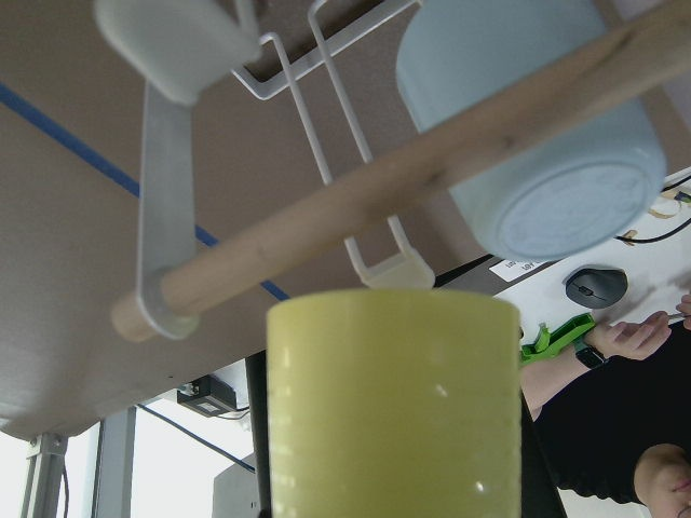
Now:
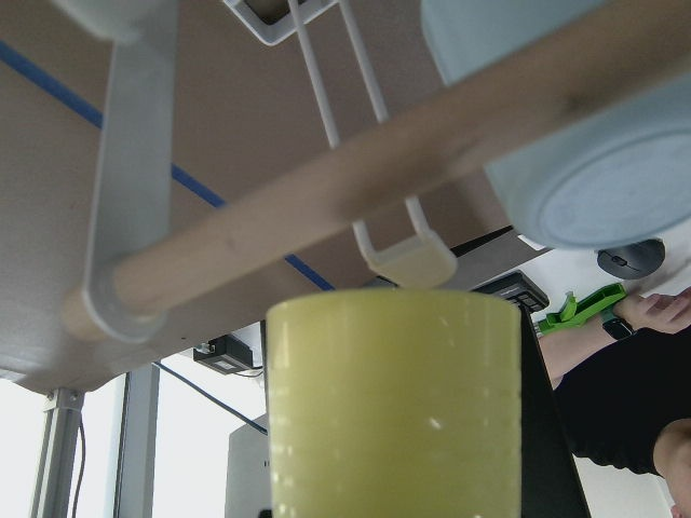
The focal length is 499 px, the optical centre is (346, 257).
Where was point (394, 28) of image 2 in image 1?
[371, 83]
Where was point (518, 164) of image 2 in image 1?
[479, 192]
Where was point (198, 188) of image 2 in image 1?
hidden
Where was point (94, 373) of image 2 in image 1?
[77, 418]
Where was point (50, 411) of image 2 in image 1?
[33, 458]
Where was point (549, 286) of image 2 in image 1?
[522, 318]
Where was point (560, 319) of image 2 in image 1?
[536, 351]
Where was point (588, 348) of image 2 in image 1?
[564, 377]
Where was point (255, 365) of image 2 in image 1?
[239, 407]
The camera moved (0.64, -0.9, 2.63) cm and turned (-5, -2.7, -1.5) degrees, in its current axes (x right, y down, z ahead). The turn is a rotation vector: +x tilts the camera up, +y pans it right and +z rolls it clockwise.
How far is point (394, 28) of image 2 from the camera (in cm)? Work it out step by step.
Match in image 1: (371, 83)
Lens distortion: small
With the camera's turn undone = (371, 83) rotated by (5, 2.7, 1.5) degrees = (401, 33)
Shift in x = 401 - 394 = 7 px, too small to triangulate
Depth by eye ≈ 25.1 cm
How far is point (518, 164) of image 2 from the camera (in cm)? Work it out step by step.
Match in image 1: (479, 192)
Lens distortion: small
With the camera's turn undone = (479, 192) rotated by (5, 2.7, 1.5) degrees = (509, 150)
Shift in y = 150 - 164 = -14 px
Pixels from centre = 150 - 257 = -107 px
Depth = (focal length × move down - pixels from centre × move ahead) / shift = (499 × (-0.9) - (-107) × 2.63) / (-14) = (-449.1 - (-281.41)) / (-14) = -167.69 / (-14) = 12.0 cm
